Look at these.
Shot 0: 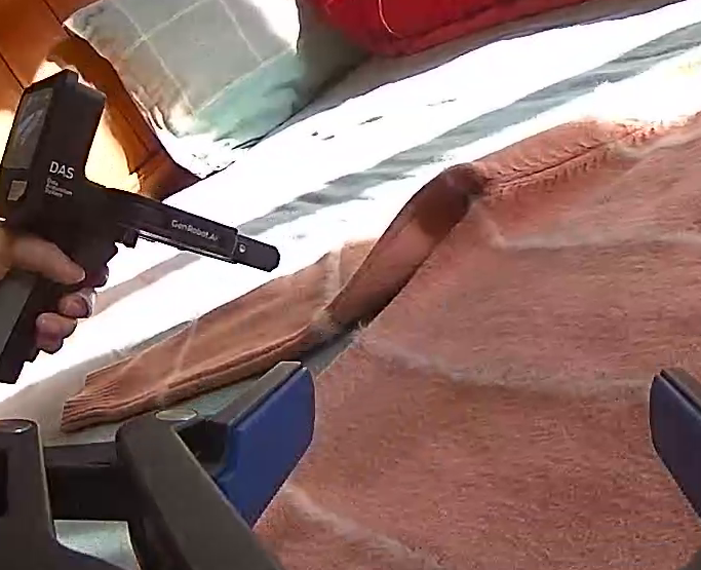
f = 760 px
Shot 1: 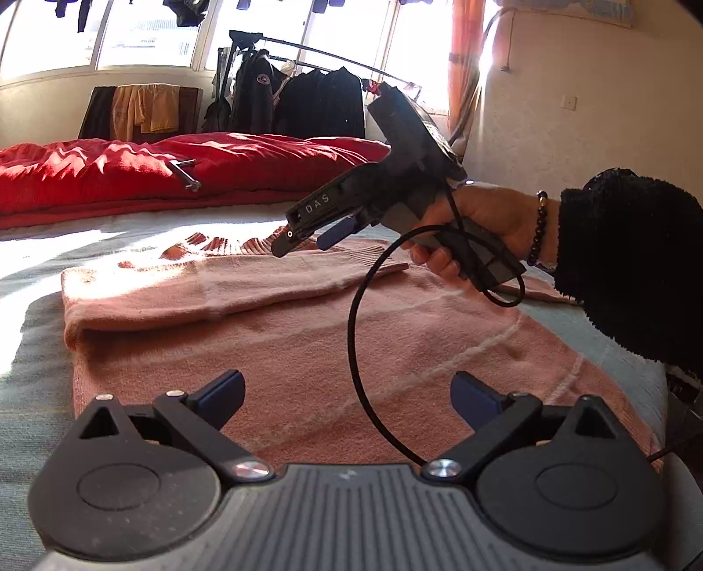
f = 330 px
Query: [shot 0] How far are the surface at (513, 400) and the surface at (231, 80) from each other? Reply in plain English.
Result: approx 105.8 cm
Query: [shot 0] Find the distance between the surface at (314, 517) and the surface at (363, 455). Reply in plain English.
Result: Straight line: 3.7 cm.
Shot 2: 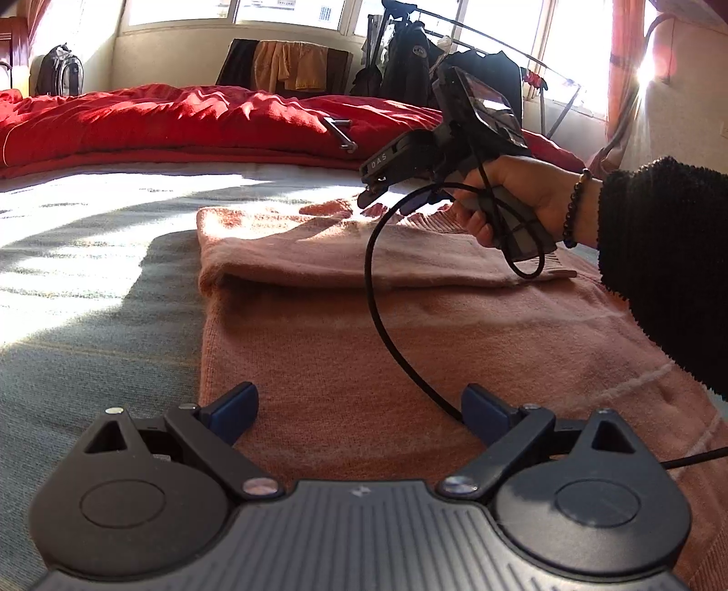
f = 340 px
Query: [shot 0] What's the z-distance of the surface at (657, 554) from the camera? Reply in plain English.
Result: It's roughly 19.6 cm from the lens.
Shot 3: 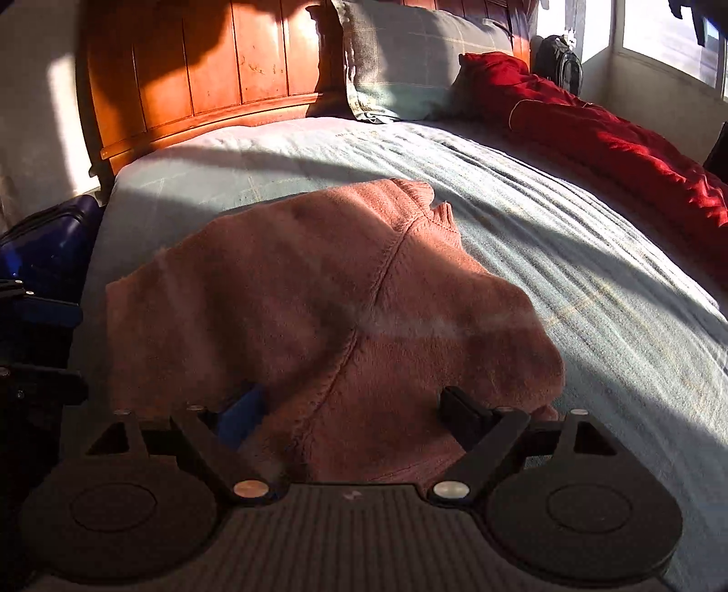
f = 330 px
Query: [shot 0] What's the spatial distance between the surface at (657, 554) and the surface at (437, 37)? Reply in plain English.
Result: Estimated: 99.1 cm.
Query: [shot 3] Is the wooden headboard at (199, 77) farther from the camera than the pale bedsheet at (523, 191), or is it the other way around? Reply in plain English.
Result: the wooden headboard
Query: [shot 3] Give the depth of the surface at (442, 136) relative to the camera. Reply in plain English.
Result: Depth: 65.8 cm.
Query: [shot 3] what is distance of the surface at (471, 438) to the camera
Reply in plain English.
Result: Around 10.8 cm.
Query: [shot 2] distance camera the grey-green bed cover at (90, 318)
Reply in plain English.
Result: The depth is 17.6 cm.
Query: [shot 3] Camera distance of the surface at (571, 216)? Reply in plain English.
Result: Roughly 40.7 cm from the viewpoint.
